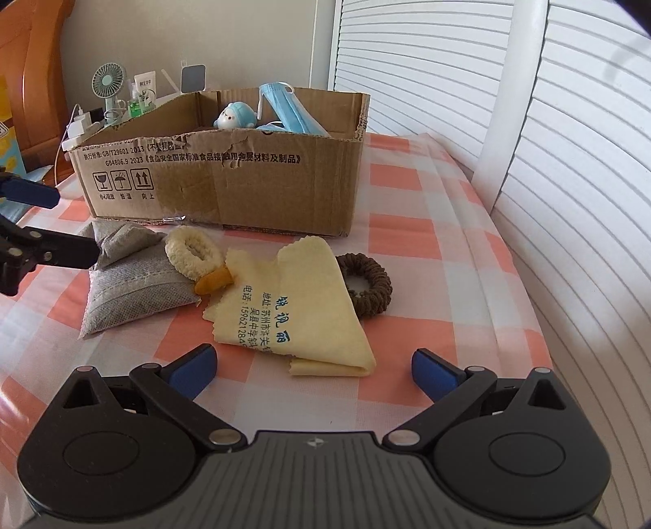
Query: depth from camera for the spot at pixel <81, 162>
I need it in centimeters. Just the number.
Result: 19.3
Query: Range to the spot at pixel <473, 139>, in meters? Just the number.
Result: 0.370
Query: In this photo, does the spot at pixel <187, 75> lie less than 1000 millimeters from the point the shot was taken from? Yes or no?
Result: Yes
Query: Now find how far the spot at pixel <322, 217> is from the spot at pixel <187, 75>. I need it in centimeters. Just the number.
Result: 68.4
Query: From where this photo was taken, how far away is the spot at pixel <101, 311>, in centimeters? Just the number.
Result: 15.6
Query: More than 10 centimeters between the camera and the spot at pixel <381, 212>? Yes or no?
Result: Yes
